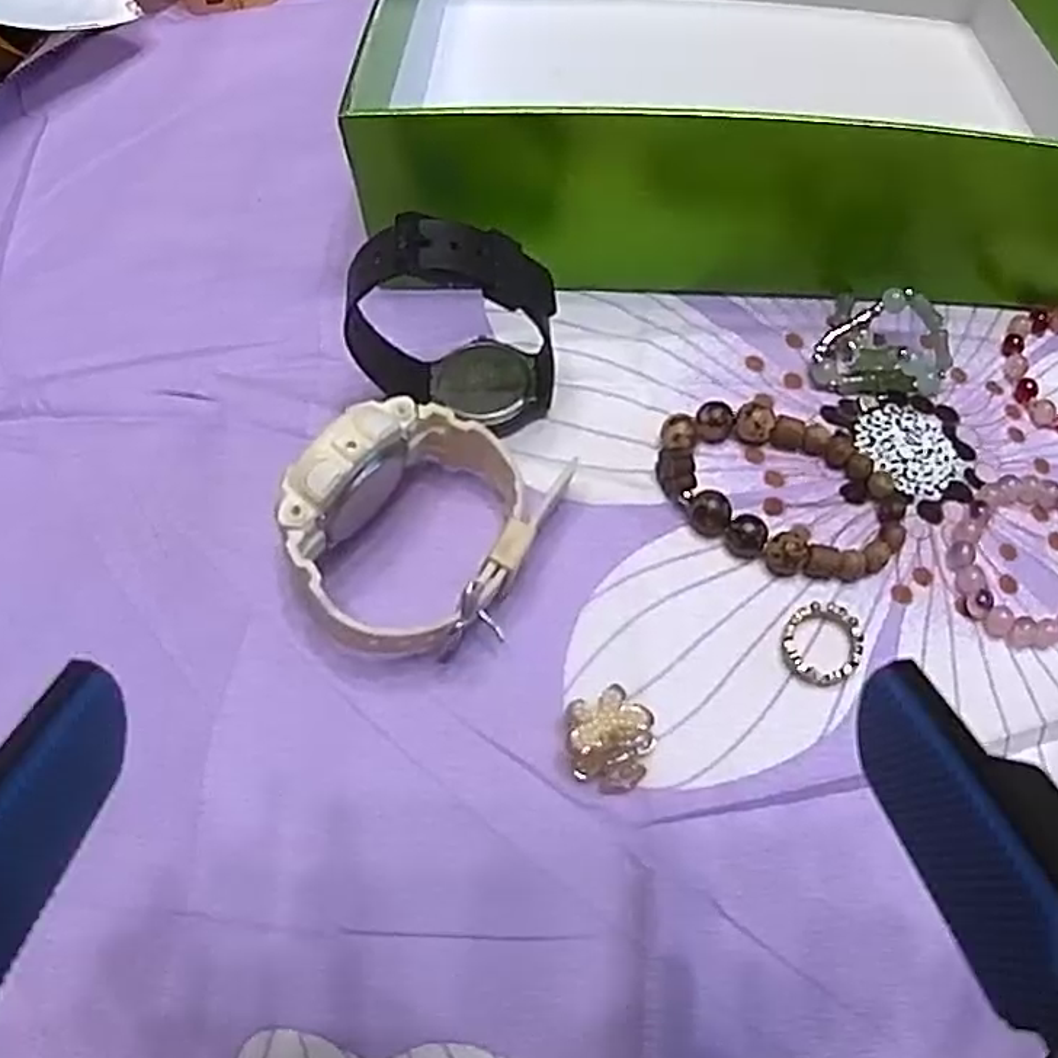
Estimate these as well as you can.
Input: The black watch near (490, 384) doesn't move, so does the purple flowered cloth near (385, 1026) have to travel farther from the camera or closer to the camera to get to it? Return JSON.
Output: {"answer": "farther"}
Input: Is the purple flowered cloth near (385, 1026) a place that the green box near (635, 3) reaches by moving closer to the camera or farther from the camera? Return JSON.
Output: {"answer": "closer"}
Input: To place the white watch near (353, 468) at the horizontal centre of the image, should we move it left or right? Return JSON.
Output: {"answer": "right"}
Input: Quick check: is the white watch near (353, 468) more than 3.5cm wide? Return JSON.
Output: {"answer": true}
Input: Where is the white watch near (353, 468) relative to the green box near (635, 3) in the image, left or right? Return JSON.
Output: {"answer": "left"}
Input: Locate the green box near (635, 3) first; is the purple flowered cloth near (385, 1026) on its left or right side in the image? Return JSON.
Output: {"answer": "left"}
